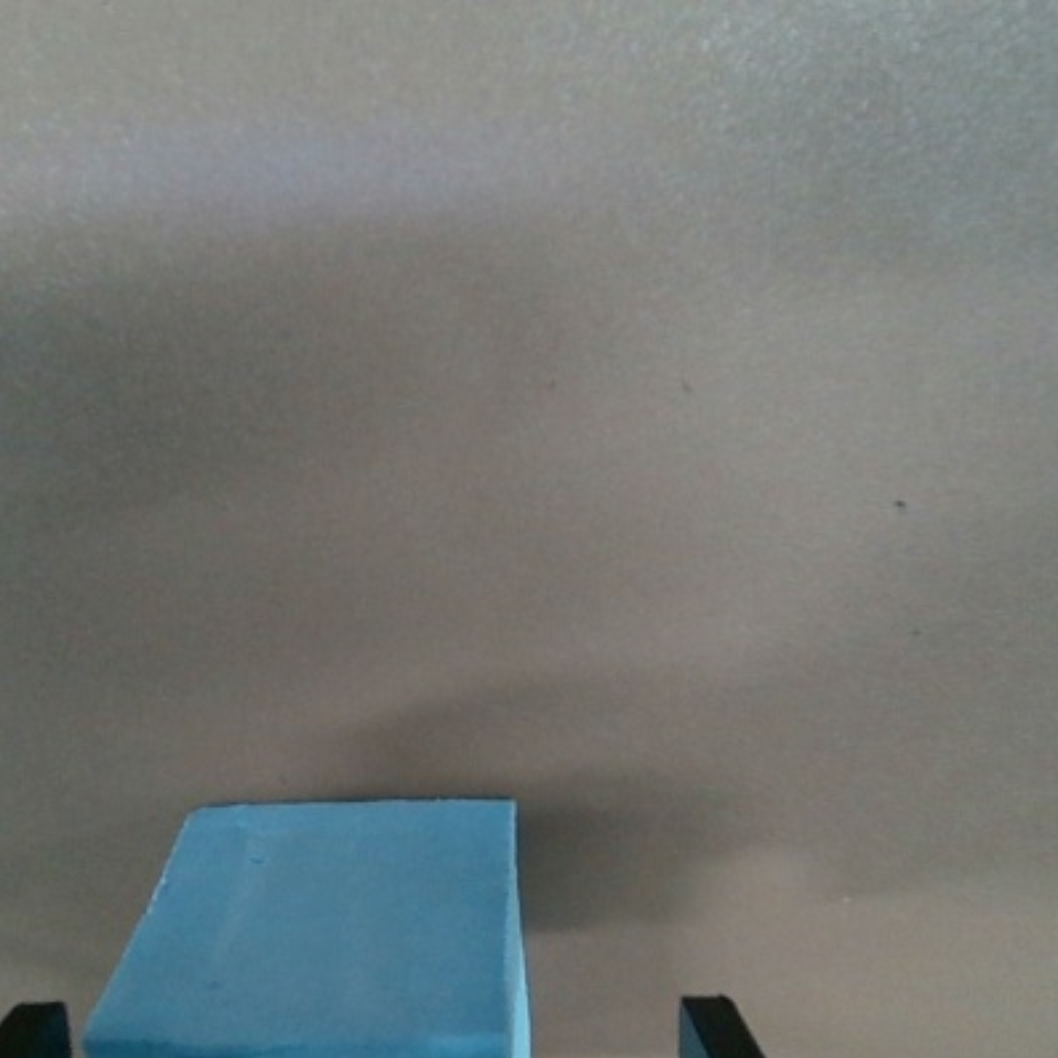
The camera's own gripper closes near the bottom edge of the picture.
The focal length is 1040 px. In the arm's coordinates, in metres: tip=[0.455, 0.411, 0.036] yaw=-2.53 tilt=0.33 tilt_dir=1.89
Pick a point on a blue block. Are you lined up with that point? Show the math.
Blue block: at (307, 1040)
Spot straight below the gripper: (378, 1019)
Gap right in the image ~ -0.004 m
Gap up in the image ~ 0.024 m, ignoring height (the point only appears below the landing spot because of the viewpoint)
Image right, in the arm's axes = (cos(yaw), sin(yaw)) = (cos(-2.53), sin(-2.53)) = (-0.819, -0.574)
Image up, in the arm's axes = (-sin(yaw), cos(yaw)) = (0.574, -0.819)
Move = gap right * image right + gap up * image up = -0.004 * (-0.819, -0.574) + 0.024 * (0.574, -0.819) = (0.017, -0.017) m
Goal = tip + move = (0.455, 0.411) + (0.017, -0.017) = (0.472, 0.394) m
Length of the move = sqrt(0.017**2 + (-0.017)**2) = 0.024 m
Lined up (within 0.02 m)? 0.024 >= 0.02, so no
